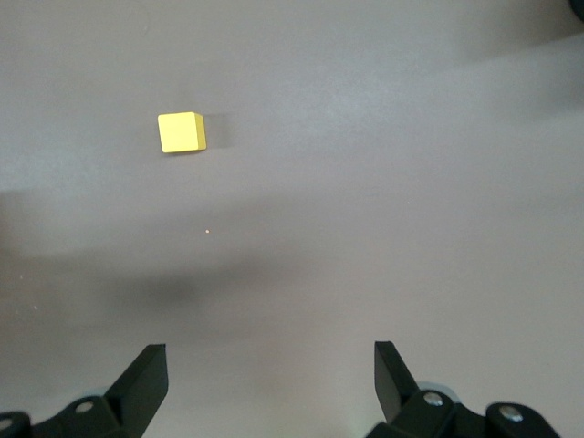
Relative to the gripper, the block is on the left.
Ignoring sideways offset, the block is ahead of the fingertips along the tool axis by 12.9 inches.
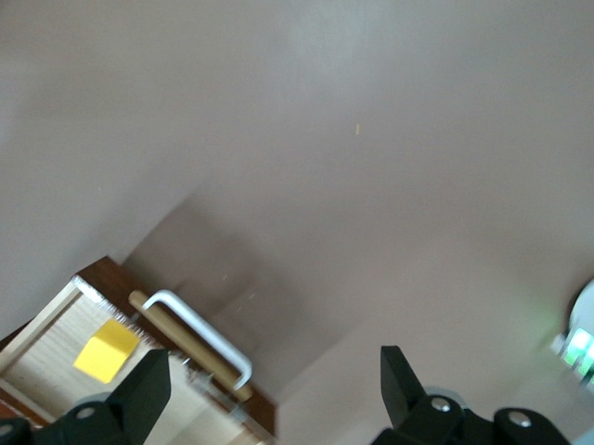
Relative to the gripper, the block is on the left.
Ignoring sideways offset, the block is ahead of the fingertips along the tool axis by 10.6 inches.
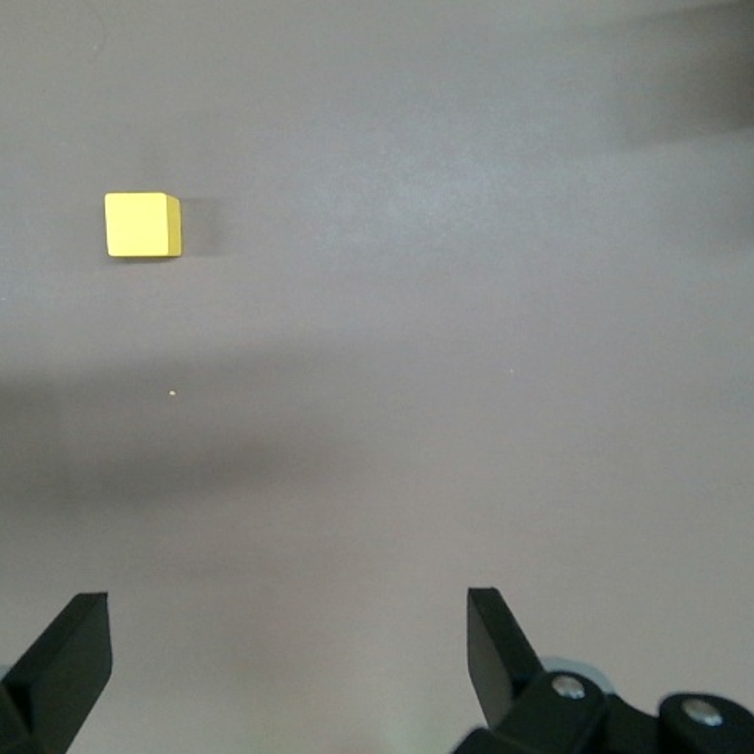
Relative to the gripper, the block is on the left.
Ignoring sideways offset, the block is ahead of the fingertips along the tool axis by 13.5 inches.
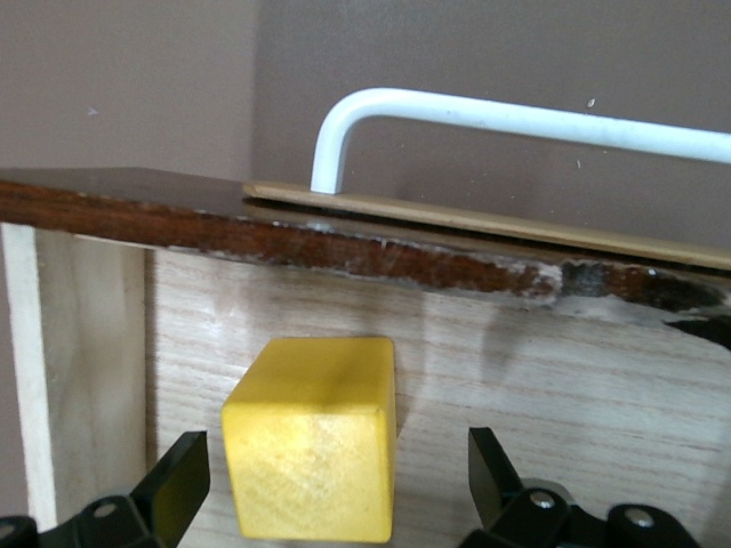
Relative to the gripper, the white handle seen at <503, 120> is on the right.
